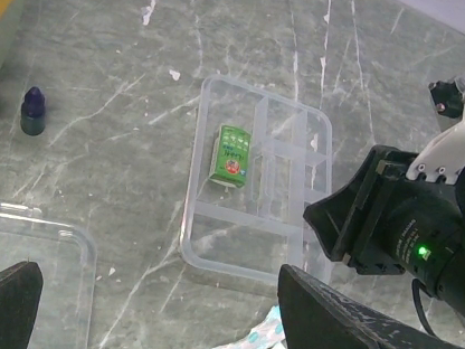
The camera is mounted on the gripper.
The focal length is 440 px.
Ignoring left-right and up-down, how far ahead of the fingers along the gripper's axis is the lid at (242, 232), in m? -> Close to 0.192 m.
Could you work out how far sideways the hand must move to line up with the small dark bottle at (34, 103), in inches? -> Around 4.7 in to the left.
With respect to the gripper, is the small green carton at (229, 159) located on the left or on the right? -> Pretty sure it's right.
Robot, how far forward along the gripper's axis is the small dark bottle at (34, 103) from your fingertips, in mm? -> Still 217 mm.
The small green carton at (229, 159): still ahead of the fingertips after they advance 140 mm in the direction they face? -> Yes
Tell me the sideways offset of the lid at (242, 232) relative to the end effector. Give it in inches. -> Maybe 2.5 in to the right.
